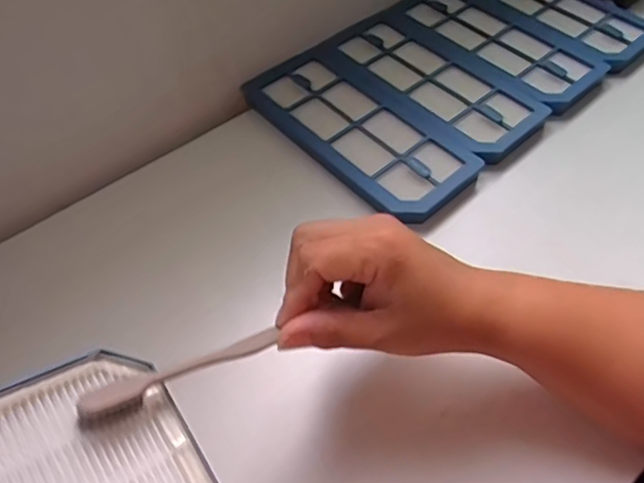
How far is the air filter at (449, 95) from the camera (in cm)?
49.8
